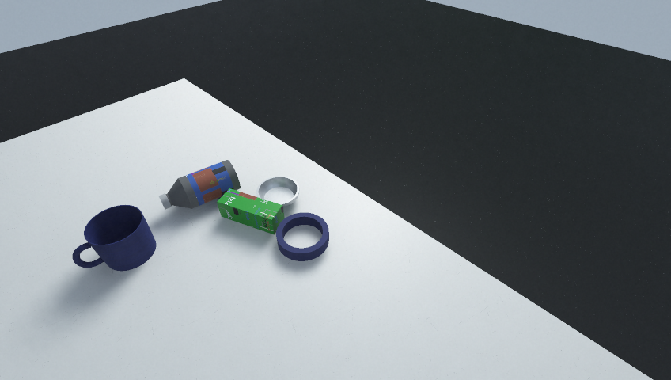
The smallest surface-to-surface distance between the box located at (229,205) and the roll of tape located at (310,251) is 0.3 inches.
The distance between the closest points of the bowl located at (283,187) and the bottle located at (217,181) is 1.5 inches.
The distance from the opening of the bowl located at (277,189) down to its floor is 0.8 inches.
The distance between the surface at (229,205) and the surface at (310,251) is 7.4 inches.
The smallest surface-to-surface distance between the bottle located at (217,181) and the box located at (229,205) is 0.5 inches.
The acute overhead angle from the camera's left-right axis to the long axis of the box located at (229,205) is 22°.
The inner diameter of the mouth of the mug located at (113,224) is 3.5 inches.
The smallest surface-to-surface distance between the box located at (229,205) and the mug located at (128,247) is 4.9 inches.
